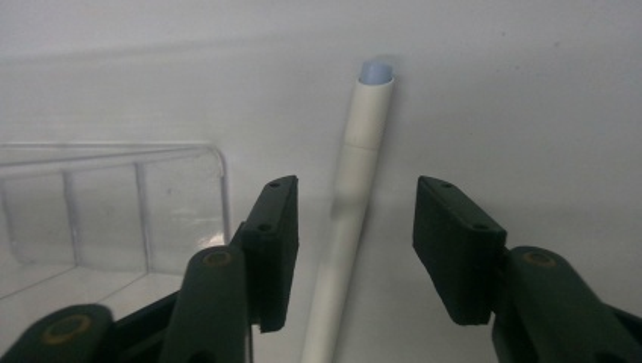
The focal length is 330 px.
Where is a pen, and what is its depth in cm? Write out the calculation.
Location: (352, 204)
Opposite edges: (332, 210), (364, 217)
Span in pixels = sqrt((364 - 332)^2 + (217 - 210)^2) = 33 px
Real span ≈ 1.2 cm
Distance from the camera = focal length * real span / span in pixels = 330 * 1.2 / 33 = 12.0 cm
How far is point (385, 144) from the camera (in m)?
0.122
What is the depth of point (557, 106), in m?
0.107
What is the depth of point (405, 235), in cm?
12.5
